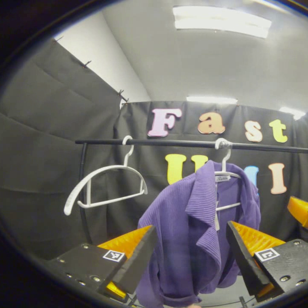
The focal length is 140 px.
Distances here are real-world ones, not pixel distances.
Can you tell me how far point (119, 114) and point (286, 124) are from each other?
1772 mm

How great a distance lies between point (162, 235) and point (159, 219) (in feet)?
0.121

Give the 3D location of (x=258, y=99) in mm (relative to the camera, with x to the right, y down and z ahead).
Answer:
(2022, -1321, 1955)

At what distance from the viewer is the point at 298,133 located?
0.656 m

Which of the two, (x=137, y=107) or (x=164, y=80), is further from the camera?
(x=164, y=80)

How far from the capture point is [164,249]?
0.655 ft

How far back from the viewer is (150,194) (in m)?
1.011

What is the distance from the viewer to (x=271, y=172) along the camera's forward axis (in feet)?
2.698

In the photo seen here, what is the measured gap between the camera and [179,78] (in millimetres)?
2248

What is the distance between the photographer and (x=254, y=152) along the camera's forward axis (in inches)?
36.05

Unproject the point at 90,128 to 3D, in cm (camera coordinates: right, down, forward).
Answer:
(-52.6, -22.3, 101.2)

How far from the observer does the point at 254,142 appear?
37.36 inches

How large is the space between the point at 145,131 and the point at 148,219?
104.0cm

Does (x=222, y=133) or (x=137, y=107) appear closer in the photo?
(x=222, y=133)

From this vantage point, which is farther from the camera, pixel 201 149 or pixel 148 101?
pixel 148 101

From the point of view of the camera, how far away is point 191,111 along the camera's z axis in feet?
3.835

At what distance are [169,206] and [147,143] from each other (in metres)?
0.219
